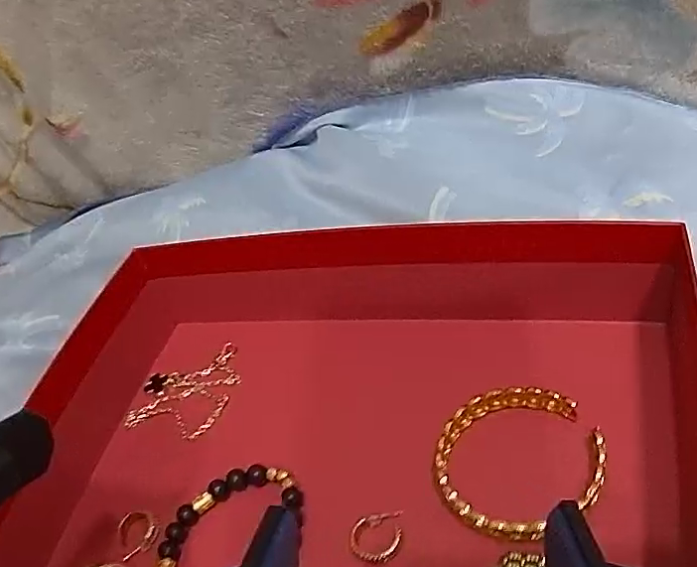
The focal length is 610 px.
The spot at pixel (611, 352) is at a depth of 21.7 centimeters.
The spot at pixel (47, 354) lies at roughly 32.8 centimeters from the camera.
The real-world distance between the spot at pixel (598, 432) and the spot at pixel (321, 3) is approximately 25.2 centimeters.
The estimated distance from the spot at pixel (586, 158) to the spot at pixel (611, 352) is 10.1 centimeters.
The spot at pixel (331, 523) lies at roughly 19.7 centimeters from the camera.
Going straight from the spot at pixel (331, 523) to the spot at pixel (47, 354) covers 22.0 centimeters.
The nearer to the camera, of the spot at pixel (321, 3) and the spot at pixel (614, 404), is the spot at pixel (614, 404).
